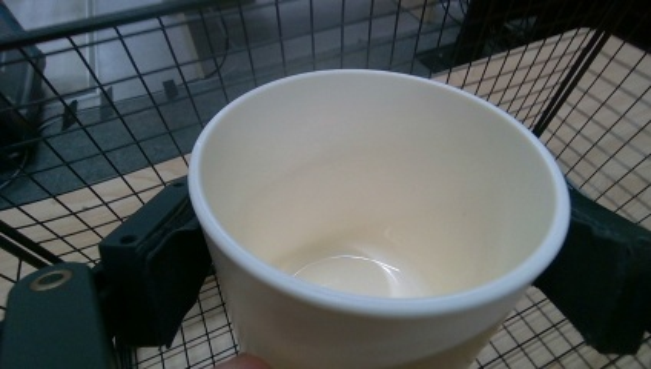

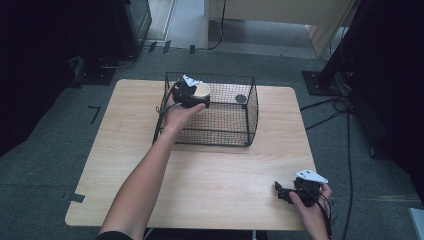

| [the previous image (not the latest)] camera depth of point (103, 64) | 148.2 cm |
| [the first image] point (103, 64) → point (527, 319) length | 181.1 cm |
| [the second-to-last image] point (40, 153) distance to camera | 111.3 cm |
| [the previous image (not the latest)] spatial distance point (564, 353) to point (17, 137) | 145.1 cm |
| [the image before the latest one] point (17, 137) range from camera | 106.6 cm |
